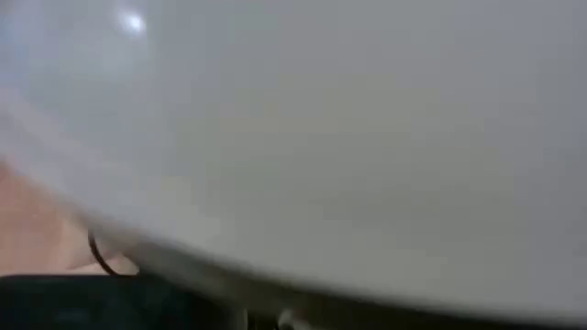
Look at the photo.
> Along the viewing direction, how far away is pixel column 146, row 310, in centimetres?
3.8 centimetres
